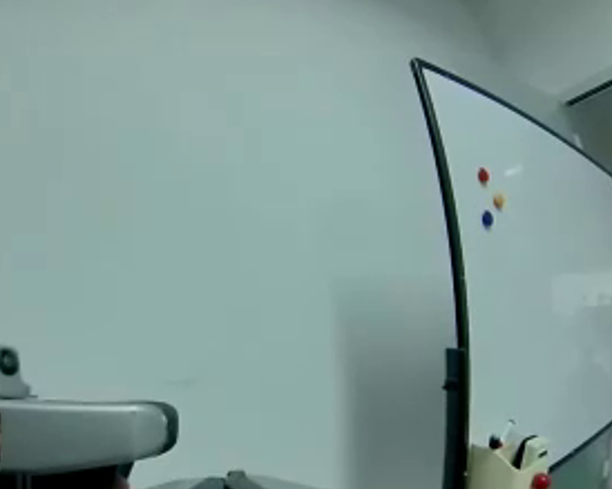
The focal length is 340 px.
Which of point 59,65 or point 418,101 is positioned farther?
point 418,101

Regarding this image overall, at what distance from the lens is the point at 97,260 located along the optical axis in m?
0.786

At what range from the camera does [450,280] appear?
1.330m

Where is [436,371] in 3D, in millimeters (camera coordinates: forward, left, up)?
(1198, -499, -452)

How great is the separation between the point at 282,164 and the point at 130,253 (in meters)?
0.561

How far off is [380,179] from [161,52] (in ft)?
2.925

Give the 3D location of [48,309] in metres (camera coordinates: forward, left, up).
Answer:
(0.694, 0.657, -0.149)

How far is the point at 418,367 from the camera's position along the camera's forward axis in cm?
116.3

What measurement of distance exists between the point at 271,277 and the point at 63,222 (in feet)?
2.017

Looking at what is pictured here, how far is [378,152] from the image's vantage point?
132.5 centimetres

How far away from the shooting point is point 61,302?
2.345 ft

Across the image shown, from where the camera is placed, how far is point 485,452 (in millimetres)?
472

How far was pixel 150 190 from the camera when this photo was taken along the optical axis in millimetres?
901

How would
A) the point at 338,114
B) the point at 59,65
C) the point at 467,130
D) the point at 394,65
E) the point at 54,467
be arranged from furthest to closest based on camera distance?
the point at 394,65 → the point at 338,114 → the point at 59,65 → the point at 467,130 → the point at 54,467

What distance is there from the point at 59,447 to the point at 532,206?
0.885 meters

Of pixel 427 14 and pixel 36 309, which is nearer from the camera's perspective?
pixel 36 309

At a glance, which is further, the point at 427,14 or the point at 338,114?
the point at 427,14

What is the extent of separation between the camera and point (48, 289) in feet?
2.321

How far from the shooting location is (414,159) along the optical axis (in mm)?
1410

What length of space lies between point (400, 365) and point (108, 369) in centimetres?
93.7

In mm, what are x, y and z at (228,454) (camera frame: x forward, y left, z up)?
(802, 195, -579)

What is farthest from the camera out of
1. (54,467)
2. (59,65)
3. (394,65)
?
(394,65)

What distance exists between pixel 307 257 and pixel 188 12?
102.3cm
